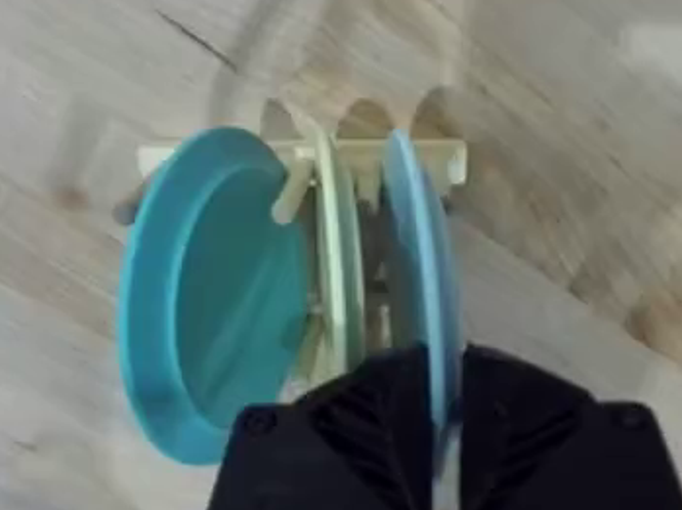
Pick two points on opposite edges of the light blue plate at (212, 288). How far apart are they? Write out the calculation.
True size: about 10.6 cm
Edges: (213, 129), (213, 462)
Size in pixels = 462 - 129 = 333 px
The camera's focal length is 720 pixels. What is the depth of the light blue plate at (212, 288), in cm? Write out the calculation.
Depth = focal length * true size / size in pixels = 720 * 10.6 / 333 = 22.9 cm
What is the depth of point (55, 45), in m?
0.269
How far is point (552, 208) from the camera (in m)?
0.305
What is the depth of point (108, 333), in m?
0.319
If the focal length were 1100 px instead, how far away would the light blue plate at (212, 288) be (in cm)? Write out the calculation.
Depth = focal length * true size / size in pixels = 1100 * 10.6 / 333 = 35.0 cm
